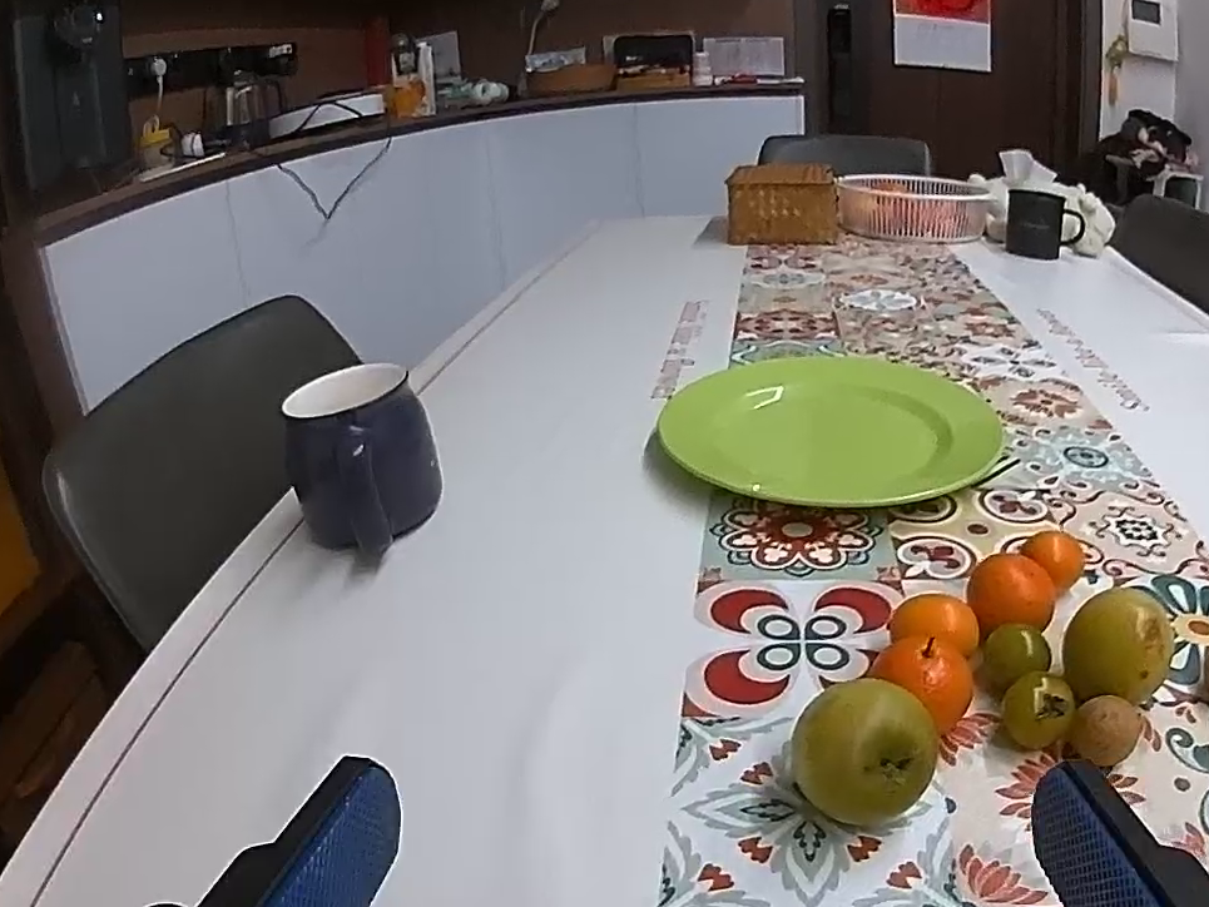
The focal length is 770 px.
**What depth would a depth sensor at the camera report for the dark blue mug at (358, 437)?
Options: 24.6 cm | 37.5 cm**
37.5 cm

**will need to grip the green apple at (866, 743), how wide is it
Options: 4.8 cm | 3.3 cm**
4.8 cm

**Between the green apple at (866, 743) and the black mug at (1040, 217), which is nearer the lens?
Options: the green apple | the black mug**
the green apple

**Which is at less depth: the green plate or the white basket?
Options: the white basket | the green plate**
the green plate

